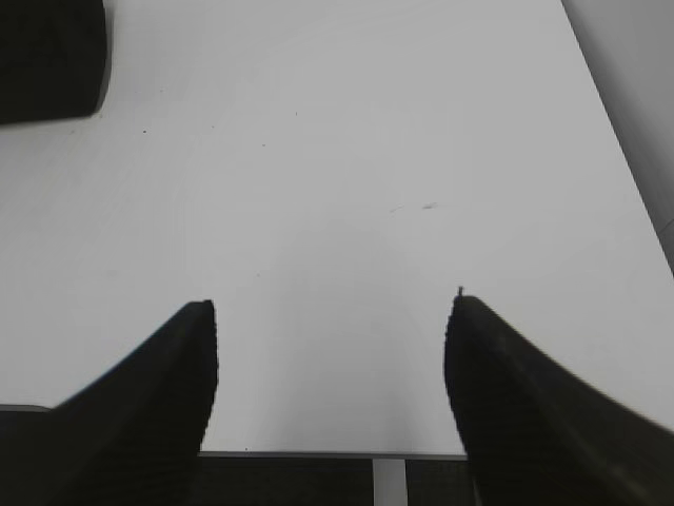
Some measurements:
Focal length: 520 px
* **camera-nearest of the point at x=554, y=390 and the point at x=163, y=225:** The point at x=554, y=390
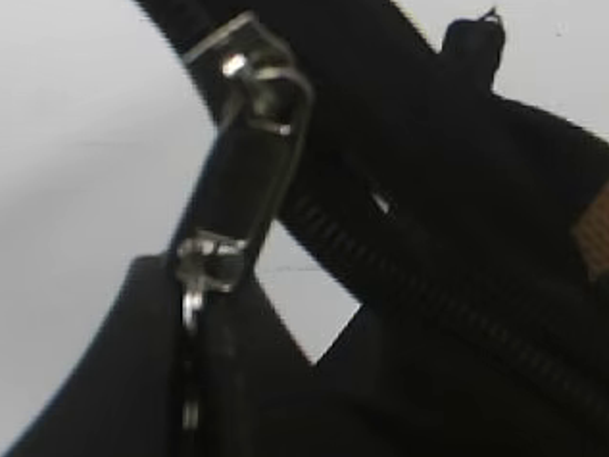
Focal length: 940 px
* **camera-nearest of the point at x=89, y=85 and the point at x=314, y=425:** The point at x=314, y=425
